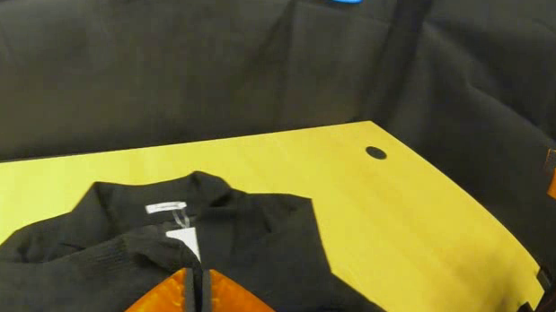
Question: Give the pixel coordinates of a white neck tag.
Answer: (185, 239)

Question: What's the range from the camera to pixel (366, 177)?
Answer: It's roughly 53.9 cm from the lens.

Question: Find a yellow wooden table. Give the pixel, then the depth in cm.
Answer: (399, 212), 45.9 cm

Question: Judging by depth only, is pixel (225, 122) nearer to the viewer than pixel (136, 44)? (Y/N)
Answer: N

